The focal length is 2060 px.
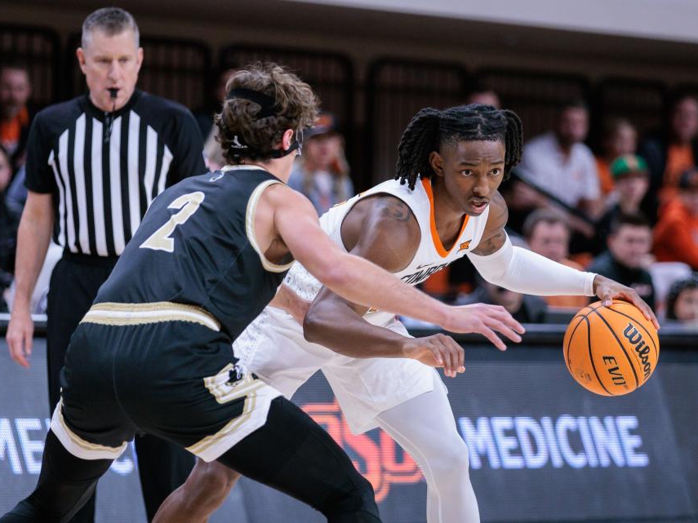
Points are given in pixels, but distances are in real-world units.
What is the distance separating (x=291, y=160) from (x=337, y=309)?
54cm

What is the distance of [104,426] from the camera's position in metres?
6.11

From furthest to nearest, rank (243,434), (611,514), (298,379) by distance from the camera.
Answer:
(611,514) → (298,379) → (243,434)

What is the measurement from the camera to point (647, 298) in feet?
46.9

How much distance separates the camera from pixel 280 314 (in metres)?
8.04

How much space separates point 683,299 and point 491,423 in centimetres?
387

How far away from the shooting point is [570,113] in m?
18.0

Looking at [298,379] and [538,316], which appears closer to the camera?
[298,379]

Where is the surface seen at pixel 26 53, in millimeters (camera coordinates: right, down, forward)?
(-2722, -1758, 17337)

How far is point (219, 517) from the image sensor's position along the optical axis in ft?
32.2

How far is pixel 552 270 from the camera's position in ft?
27.8

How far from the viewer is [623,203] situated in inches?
676

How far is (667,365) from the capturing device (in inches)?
463

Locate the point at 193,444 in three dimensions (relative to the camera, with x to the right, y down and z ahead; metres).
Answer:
(-0.45, 0.53, 5.95)

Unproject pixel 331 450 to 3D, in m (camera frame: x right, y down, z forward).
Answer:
(-0.05, 0.55, 5.94)

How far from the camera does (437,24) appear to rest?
747 inches

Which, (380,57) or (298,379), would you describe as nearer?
(298,379)

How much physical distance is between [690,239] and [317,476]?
12.1 metres

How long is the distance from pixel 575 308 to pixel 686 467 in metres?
2.32

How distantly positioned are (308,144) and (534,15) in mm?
4262

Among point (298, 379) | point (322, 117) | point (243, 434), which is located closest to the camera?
point (243, 434)

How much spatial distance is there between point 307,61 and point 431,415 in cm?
1215
